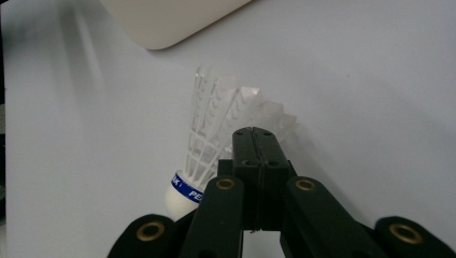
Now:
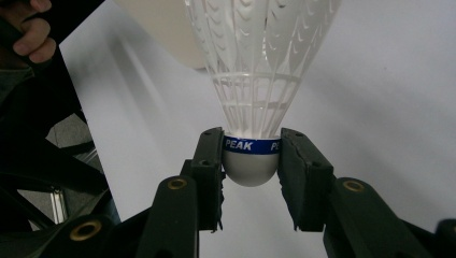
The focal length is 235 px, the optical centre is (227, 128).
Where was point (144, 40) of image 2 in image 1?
[101, 15]
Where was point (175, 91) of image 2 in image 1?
[121, 72]
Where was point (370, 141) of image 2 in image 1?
[325, 151]
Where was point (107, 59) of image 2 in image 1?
[52, 28]
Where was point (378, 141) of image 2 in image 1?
[333, 152]
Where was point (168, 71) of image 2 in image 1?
[118, 50]
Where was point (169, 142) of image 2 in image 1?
[99, 127]
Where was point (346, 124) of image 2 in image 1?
[302, 129]
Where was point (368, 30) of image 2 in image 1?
[336, 37]
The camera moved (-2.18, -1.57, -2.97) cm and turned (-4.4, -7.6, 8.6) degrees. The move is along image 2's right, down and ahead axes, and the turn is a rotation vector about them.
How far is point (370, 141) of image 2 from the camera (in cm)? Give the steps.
Match in image 1: (325, 151)
Lens distortion: small
Corrected for the turn = (325, 151) rotated by (4.4, 7.6, -8.6) degrees = (365, 116)
Shift in y = 116 - 141 = -25 px
Pixels from centre = 116 - 128 = -12 px
Depth = (focal length × move down - pixels from centre × move ahead) / shift = (235 × (-1.57) - (-12) × (-2.97)) / (-25) = (-368.95 - 35.64) / (-25) = -404.59 / (-25) = 16.2 cm
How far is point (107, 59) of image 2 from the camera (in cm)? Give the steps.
Match in image 1: (52, 28)
Lens distortion: small
Corrected for the turn = (52, 28) rotated by (4.4, 7.6, -8.6) degrees = (79, 40)
Shift in x = 79 - 107 = -28 px
Pixels from centre = 79 - 227 = -148 px
Depth = (focal length × move right - pixels from centre × move ahead) / shift = (235 × (-2.18) - (-148) × (-2.97)) / (-28) = (-512.3 - 439.56) / (-28) = -951.86 / (-28) = 34.0 cm
